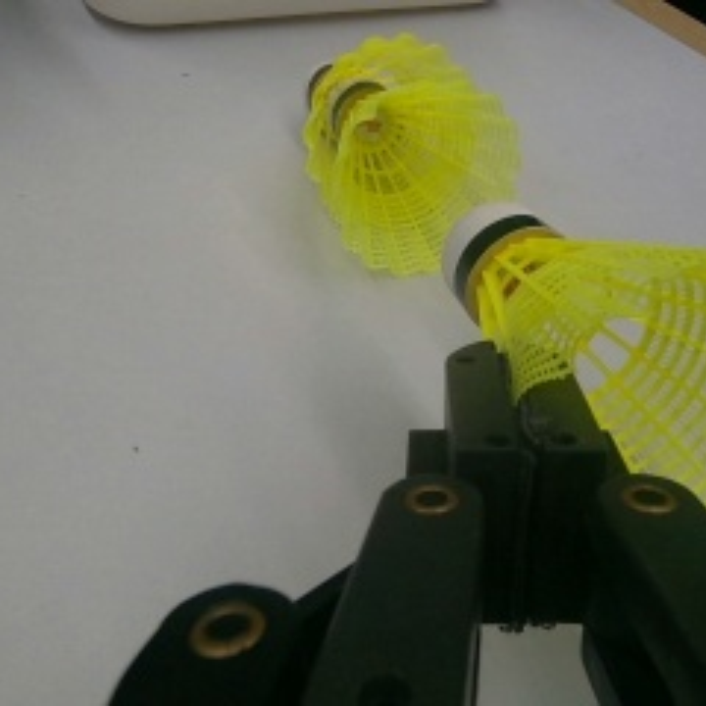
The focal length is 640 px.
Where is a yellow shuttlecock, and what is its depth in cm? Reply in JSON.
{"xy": [410, 136], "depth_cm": 23.7}
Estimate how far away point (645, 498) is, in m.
0.072
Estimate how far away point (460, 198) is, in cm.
23.0
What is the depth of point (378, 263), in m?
0.215
